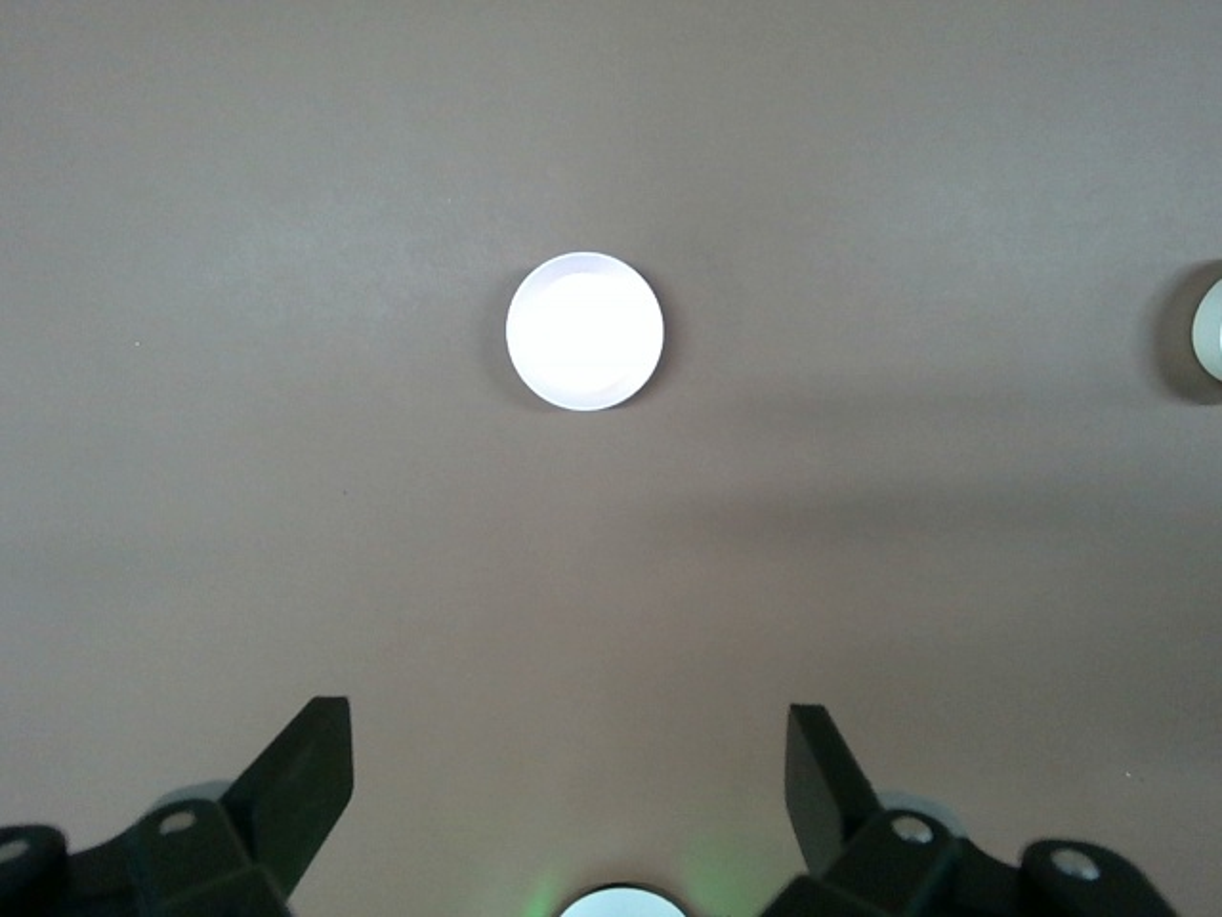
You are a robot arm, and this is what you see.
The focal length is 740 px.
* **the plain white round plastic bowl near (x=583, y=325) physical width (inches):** 4.9
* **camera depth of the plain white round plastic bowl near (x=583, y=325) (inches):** 23.5
